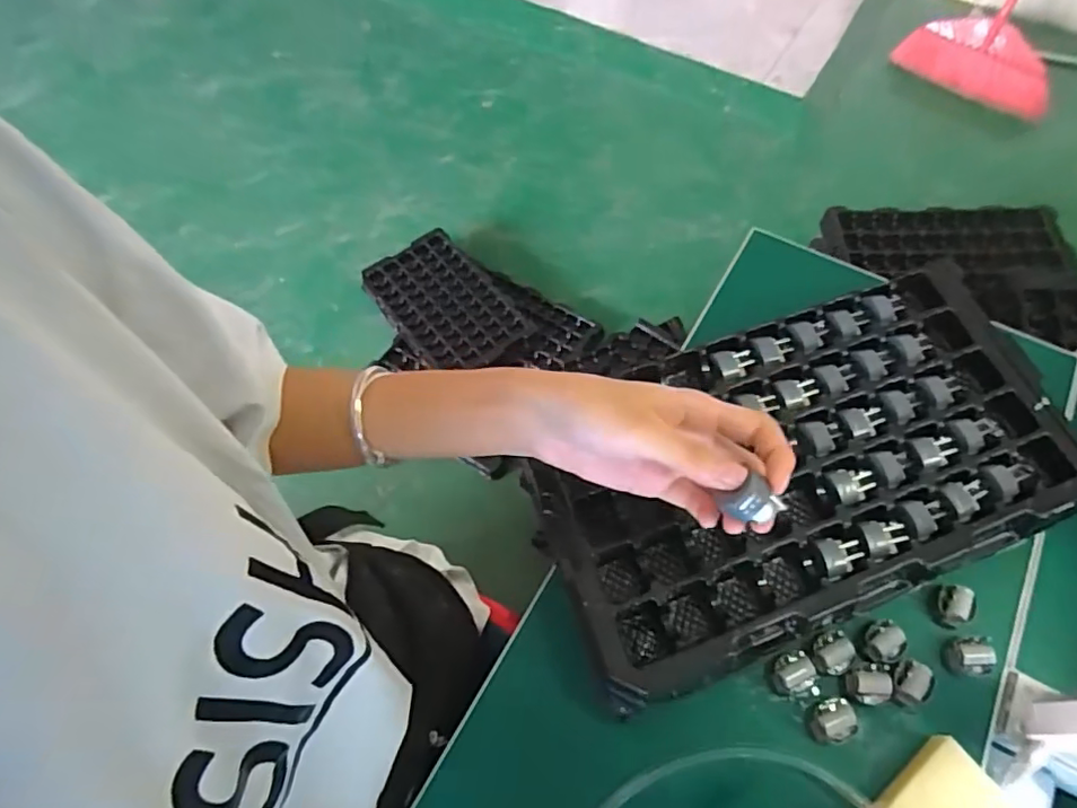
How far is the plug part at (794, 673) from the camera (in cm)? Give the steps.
Opposite edges: (770, 676), (818, 676)
Physical size ~ 3.0 cm
Apparent size = 818 - 770 = 48 px
Focal length ~ 640 px
Distance from the camera = focal length * physical size / apparent size = 640 * 3.0 / 48 = 40.0 cm
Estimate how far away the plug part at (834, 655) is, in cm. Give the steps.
Opposite edges: (834, 629), (834, 676)
Physical size ~ 2.9 cm
Apparent size = 676 - 629 = 47 px
Distance from the camera = focal length * physical size / apparent size = 640 * 2.9 / 47 = 39.5 cm
